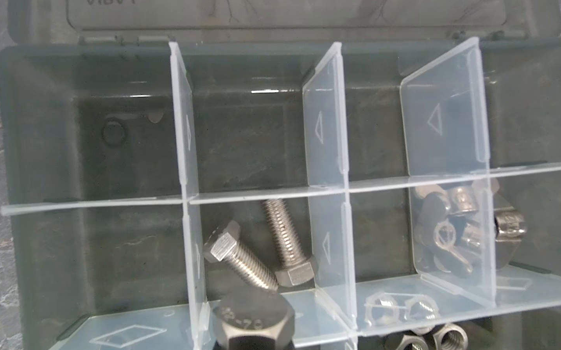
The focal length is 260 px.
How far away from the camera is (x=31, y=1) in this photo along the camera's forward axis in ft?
0.464

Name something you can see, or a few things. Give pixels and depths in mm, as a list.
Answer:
- silver hex screw [255, 321]: 71 mm

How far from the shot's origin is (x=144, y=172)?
0.487ft

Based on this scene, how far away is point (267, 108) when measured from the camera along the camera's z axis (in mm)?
165

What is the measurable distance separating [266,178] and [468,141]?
104mm

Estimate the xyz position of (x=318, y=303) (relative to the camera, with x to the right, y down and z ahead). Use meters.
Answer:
(0.021, 0.069, 0.148)

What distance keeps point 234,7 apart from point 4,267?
199mm

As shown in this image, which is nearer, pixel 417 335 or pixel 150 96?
pixel 150 96

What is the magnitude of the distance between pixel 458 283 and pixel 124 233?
0.191 metres

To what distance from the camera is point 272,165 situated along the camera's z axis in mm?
165

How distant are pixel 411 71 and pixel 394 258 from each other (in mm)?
110

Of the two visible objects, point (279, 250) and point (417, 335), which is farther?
point (417, 335)

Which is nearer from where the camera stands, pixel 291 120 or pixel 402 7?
pixel 291 120

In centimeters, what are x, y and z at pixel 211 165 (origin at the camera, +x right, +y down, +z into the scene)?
(-4.2, -0.5, 15.5)

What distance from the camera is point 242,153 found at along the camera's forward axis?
160mm

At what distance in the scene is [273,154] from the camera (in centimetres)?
16.5

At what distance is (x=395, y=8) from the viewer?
0.187 metres

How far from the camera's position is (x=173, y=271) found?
15.2 centimetres
